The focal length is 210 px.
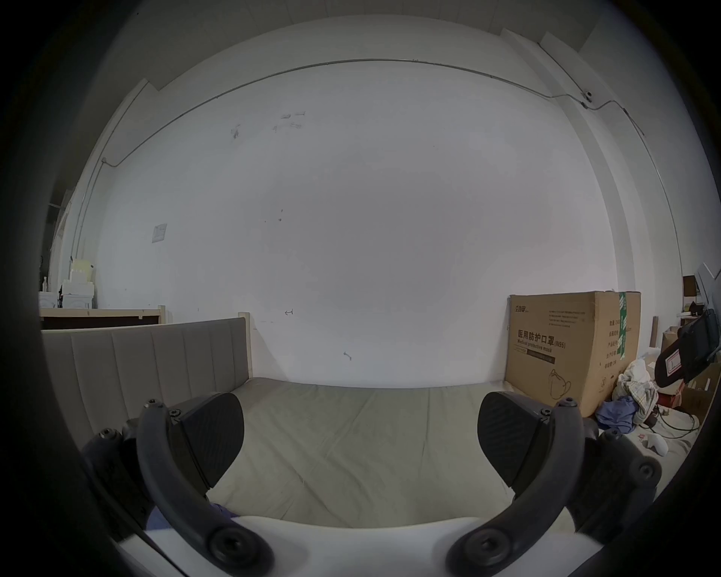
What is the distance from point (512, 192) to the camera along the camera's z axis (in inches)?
42.14

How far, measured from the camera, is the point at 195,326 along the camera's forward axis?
2.331 ft

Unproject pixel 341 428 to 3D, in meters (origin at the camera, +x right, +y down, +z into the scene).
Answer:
(-0.069, 0.496, 0.653)

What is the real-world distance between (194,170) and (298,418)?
203.7cm

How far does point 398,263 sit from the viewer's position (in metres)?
1.107

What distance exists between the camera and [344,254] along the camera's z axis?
1133mm

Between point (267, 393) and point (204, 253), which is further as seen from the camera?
point (204, 253)

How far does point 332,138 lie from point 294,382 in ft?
5.094

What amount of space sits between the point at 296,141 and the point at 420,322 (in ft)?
4.716

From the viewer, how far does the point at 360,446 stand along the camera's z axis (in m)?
0.551

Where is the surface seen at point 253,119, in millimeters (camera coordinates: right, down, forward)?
(-907, -1438, 1266)

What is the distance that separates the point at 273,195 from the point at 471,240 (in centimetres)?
122.6

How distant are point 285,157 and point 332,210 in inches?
22.23

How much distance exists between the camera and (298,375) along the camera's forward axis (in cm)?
111.3

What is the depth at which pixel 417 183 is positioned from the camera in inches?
44.23

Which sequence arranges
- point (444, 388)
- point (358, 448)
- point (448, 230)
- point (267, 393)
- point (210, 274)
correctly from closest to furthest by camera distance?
point (358, 448), point (267, 393), point (444, 388), point (448, 230), point (210, 274)

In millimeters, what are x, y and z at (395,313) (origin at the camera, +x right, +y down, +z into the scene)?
(180, 124, 1094)

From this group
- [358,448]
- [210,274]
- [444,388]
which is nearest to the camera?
[358,448]

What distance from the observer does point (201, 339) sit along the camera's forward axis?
2.379 ft

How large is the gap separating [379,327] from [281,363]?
0.601m

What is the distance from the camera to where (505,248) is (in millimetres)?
1061

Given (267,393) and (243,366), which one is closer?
(267,393)

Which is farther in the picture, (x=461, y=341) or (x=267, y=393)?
(x=461, y=341)
